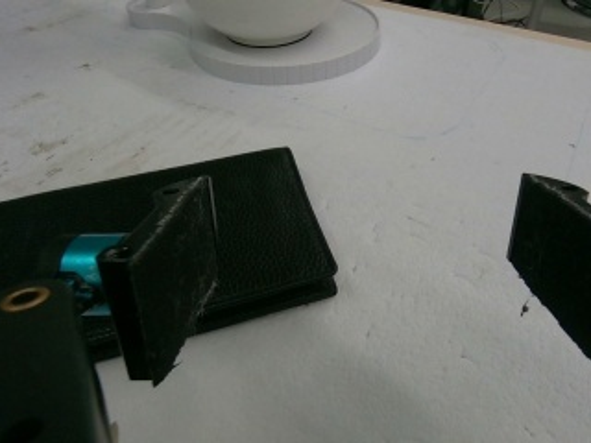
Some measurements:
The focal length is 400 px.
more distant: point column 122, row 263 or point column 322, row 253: point column 322, row 253
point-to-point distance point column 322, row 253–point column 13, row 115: 26 cm
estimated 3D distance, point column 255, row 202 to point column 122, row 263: 12 cm
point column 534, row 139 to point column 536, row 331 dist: 14 cm
